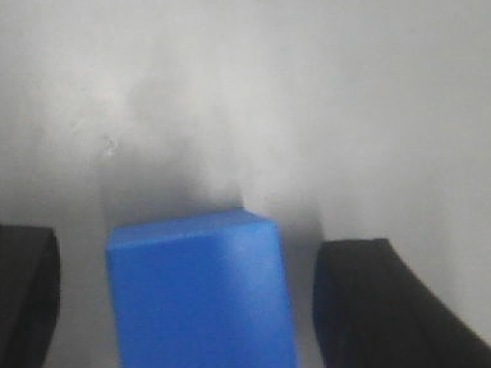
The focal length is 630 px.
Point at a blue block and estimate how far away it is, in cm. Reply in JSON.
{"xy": [200, 294], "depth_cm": 12.3}
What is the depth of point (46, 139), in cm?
15.7
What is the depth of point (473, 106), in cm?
15.6
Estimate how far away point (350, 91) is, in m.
0.157
